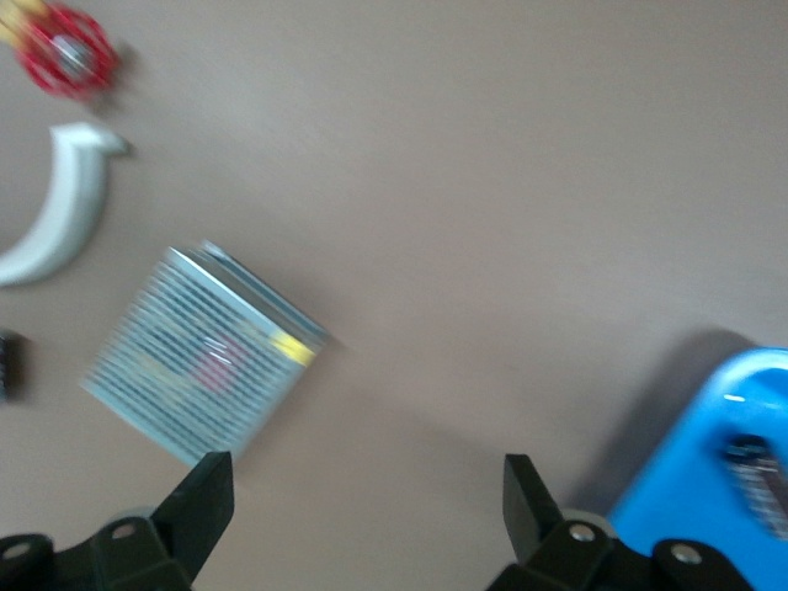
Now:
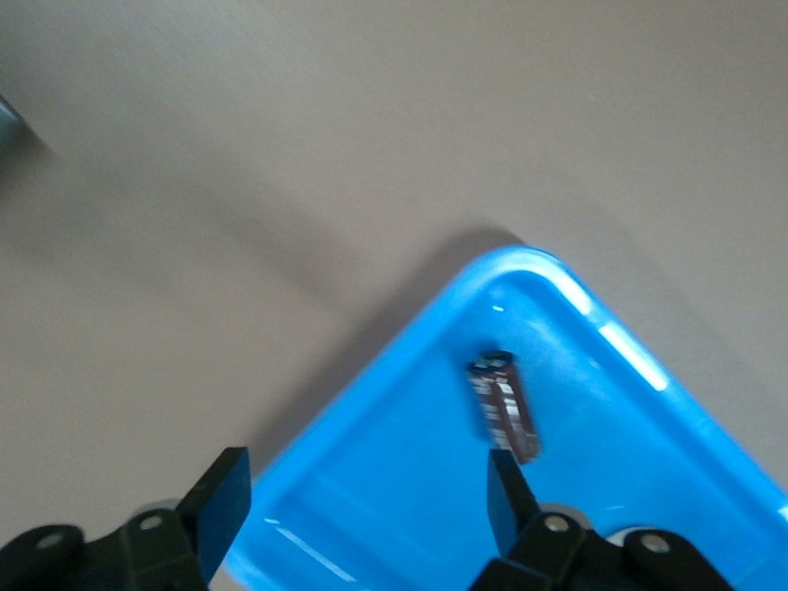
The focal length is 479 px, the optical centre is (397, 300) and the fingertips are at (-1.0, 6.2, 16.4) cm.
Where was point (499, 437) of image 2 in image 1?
[773, 517]
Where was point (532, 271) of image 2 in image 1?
[778, 367]
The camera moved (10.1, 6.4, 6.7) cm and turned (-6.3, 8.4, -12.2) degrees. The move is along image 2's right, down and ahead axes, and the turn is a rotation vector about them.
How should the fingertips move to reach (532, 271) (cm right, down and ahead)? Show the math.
Match in image 1: (778, 367)
Lens distortion: small
Without the rotation = (778, 367) rotated by (6.3, -8.4, 12.2) degrees = (656, 374)
Shift in x = 656 − 532 = 124 px
Pixels from centre = 656 − 397 = 259 px
Depth = (focal length × move right − pixels from centre × move ahead) / shift = (479 × 10.1 − 259 × 6.7) / 124 = (4837.9 − 1735.3) / 124 = 3102.6 / 124 = 25.0 cm
Right of the camera = (x − centre x) × depth / focal length = (532 − 397) × 25.0 / 479 = 7.0 cm
Down from the camera = (y − centre y) × depth / focal length = (271 − 300) × 25.0 / 479 = -1.5 cm
From the fingertips = (right, down, depth) − fingertips = (7.0, -1.5, 25.0) − (-1.0, 6.2, 16.4) = (8.0, -7.7, 8.6) cm
Between the fingers? no
